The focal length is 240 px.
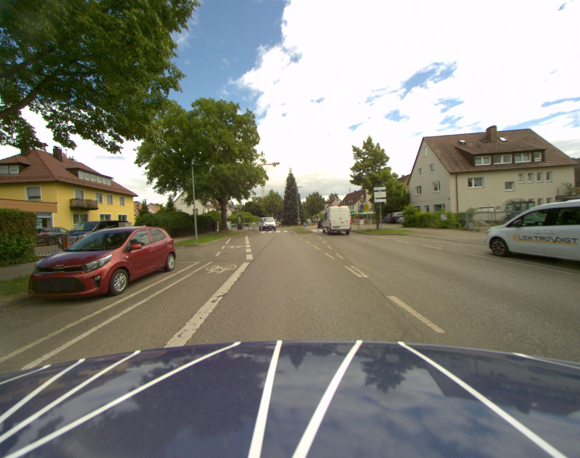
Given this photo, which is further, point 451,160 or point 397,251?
point 451,160

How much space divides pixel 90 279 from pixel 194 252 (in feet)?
28.3

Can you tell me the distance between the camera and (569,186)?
2959 cm

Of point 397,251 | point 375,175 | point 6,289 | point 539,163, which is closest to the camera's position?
point 6,289

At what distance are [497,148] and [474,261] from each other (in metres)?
32.5

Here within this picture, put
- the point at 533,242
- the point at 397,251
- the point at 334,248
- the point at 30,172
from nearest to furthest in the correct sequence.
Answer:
the point at 533,242 < the point at 397,251 < the point at 334,248 < the point at 30,172

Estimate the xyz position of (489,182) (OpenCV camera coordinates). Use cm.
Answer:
(2451, -582, 3013)

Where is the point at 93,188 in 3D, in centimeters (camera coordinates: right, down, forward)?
(-2553, -521, 2934)

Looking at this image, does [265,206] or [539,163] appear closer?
[539,163]

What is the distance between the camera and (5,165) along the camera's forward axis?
23.7m

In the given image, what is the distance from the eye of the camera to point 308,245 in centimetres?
1445

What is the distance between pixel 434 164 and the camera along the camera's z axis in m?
33.8

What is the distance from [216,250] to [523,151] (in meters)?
38.2

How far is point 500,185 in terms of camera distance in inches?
1186

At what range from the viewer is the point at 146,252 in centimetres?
618

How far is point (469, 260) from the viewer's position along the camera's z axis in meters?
8.53

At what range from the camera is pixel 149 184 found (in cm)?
2268

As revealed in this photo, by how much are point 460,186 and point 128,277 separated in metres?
35.8

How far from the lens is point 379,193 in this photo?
21120mm

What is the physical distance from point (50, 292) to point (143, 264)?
6.10ft

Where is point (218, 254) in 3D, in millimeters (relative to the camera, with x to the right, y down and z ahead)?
(-3726, 1292, 12106)

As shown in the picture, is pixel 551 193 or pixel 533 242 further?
pixel 551 193

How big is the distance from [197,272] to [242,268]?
152 centimetres
